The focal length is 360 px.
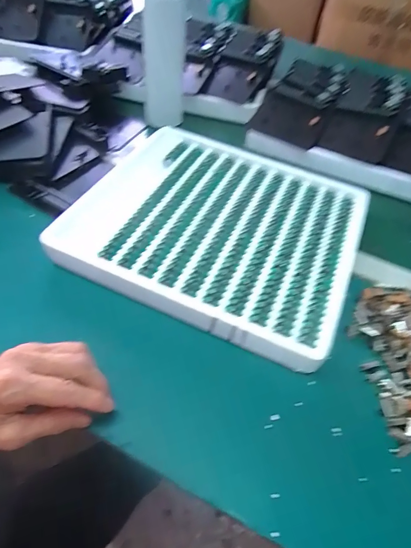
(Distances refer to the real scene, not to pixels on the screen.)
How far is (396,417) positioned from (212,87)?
0.613m

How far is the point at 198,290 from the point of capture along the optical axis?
37.6cm

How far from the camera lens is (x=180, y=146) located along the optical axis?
0.551 meters

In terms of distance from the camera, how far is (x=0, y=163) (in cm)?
47.4

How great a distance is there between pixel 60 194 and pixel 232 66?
1.436 feet

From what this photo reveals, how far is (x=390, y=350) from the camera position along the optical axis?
37.7 centimetres

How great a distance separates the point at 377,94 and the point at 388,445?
1.907 feet

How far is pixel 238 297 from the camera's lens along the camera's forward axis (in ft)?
1.231

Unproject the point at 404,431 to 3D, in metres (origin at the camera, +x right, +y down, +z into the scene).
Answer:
(0.177, 0.141, 0.325)

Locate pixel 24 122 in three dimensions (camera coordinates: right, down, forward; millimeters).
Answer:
(-249, -207, 499)

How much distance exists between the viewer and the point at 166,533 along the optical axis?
34.46 inches

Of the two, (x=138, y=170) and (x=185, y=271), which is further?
(x=138, y=170)

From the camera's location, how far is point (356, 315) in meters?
0.405

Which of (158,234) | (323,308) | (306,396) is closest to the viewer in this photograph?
(306,396)

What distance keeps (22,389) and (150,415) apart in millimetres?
112

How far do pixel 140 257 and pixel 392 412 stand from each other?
291mm

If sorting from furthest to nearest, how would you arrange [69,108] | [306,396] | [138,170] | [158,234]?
1. [69,108]
2. [138,170]
3. [158,234]
4. [306,396]

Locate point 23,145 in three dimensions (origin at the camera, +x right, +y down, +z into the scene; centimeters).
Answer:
(-24.7, -17.4, 49.4)

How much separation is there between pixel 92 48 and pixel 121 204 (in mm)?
505

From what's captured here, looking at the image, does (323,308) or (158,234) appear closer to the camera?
(323,308)

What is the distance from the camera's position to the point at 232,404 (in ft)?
1.089

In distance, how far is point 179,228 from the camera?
43.3cm

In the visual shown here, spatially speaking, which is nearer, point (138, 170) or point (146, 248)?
point (146, 248)
